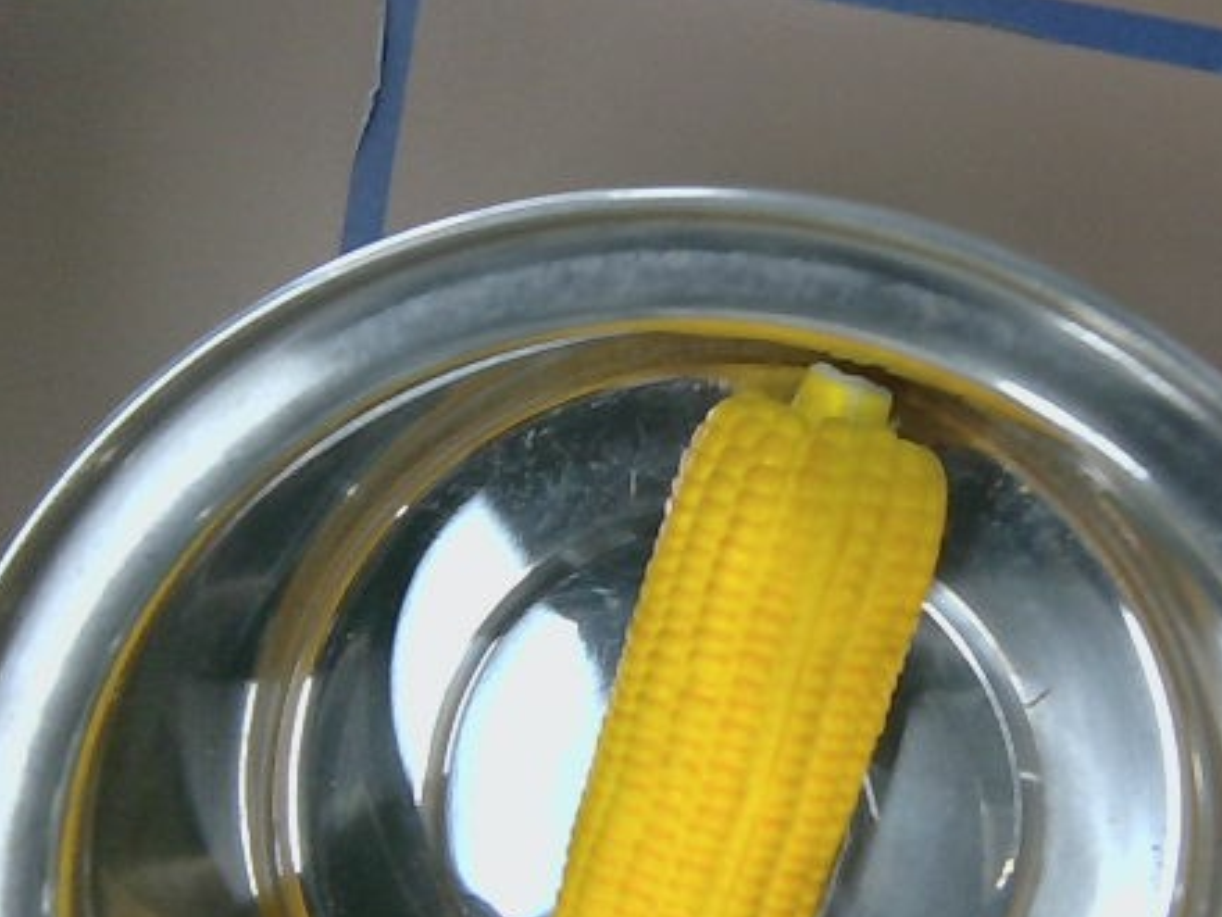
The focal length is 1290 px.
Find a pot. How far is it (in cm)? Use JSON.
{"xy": [268, 712], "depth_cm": 25.1}
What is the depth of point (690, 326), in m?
0.19
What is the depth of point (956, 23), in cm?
29.5
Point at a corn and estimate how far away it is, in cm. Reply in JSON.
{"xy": [792, 559], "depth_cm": 21.8}
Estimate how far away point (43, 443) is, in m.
0.32
